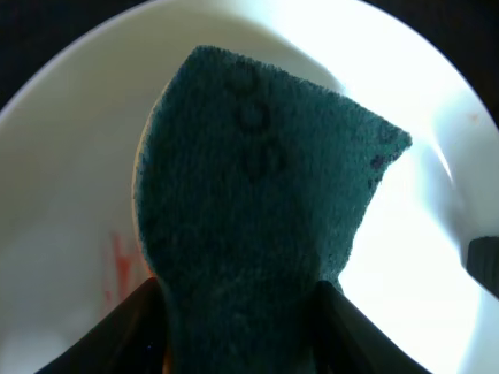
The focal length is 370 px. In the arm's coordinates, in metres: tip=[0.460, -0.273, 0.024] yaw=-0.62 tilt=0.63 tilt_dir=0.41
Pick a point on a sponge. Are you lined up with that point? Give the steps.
Sponge: at (259, 190)
Going straight down, the gripper lands at: (235, 300)
Offset right in the picture ≈ 0.000 m
Offset up in the picture ≈ 0.028 m
Picture right, in the arm's axes = (cos(yaw), sin(yaw)) = (cos(-0.62), sin(-0.62)) = (0.814, -0.581)
Picture up, in the arm's axes = (-sin(yaw), cos(yaw)) = (0.581, 0.814)
Move = offset right × picture right + offset up × picture up = 0.000 × (0.814, -0.581) + 0.028 × (0.581, 0.814) = (0.016, 0.023) m
New position = tip + move = (0.460, -0.273) + (0.016, 0.023) = (0.476, -0.250) m
Distance to move = √(0.016² + 0.023²) = 0.028 m
Lined up (within 0.02 m)? 0.028 ≥ 0.02, so no
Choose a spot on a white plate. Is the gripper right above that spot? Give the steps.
White plate: at (17, 223)
Going straight down, the gripper lands at: (235, 300)
Offset right in the picture ≈ -0.054 m
Offset up in the picture ≈ 0.018 m
Picture right, in the arm's axes = (cos(yaw), sin(yaw)) = (cos(-0.62), sin(-0.62)) = (0.814, -0.581)
Picture up, in the arm's axes = (-sin(yaw), cos(yaw)) = (0.581, 0.814)
Move = offset right × picture right + offset up × picture up = -0.054 × (0.814, -0.581) + 0.018 × (0.581, 0.814) = (-0.033, 0.046) m
New position = tip + move = (0.460, -0.273) + (-0.033, 0.046) = (0.427, -0.227) m
Distance to move = √((-0.033)² + 0.046²) = 0.057 m
Lined up (within 0.02 m)? 0.057 ≥ 0.02, so no
